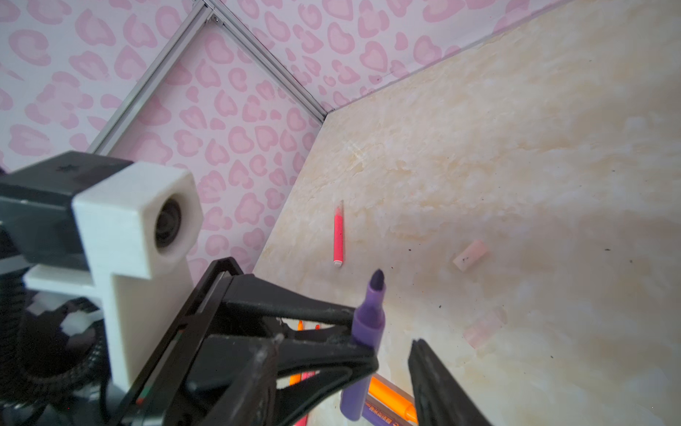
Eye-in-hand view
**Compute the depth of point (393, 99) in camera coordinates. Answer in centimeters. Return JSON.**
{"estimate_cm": 54.7}

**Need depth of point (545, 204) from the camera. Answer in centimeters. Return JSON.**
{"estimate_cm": 24.7}

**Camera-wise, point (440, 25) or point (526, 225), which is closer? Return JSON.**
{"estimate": "point (526, 225)"}

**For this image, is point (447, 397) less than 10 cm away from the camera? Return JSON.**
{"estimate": true}

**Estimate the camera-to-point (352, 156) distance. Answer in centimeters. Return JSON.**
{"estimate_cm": 55.9}

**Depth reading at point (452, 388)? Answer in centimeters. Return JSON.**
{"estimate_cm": 6.8}

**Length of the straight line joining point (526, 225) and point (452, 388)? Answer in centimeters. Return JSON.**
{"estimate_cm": 24.5}

